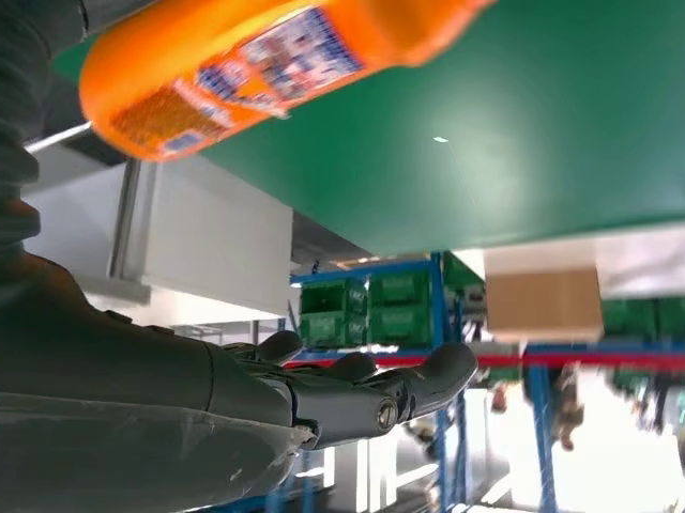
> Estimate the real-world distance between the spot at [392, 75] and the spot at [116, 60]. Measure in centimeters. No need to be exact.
18
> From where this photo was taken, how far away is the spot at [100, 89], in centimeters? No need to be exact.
28
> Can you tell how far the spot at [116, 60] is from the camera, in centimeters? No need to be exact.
26
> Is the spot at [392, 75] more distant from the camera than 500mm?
no
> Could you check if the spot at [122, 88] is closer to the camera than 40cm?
yes
